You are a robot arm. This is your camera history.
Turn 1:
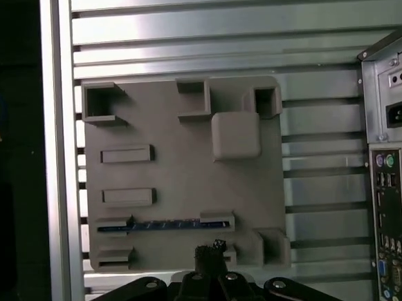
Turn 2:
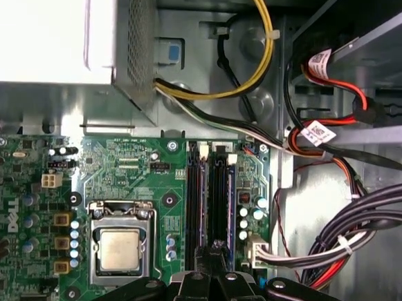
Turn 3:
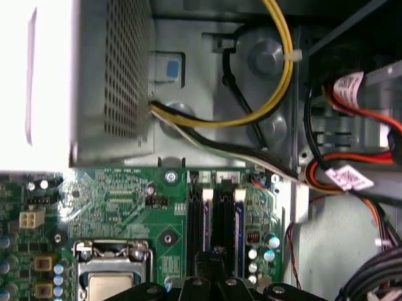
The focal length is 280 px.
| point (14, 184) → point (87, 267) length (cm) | 7.5 |
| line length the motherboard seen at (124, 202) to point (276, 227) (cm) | 10.8 |
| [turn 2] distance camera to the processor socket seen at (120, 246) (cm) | 20.8 |
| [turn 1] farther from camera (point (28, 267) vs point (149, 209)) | point (28, 267) |
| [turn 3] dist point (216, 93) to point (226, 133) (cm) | 3.1 |
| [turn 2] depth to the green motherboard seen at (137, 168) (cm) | 21.5 |
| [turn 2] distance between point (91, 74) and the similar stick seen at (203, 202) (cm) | 15.4 |
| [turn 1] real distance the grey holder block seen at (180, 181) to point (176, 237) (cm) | 6.1 |
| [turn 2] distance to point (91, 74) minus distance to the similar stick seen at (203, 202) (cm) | -13.8 |
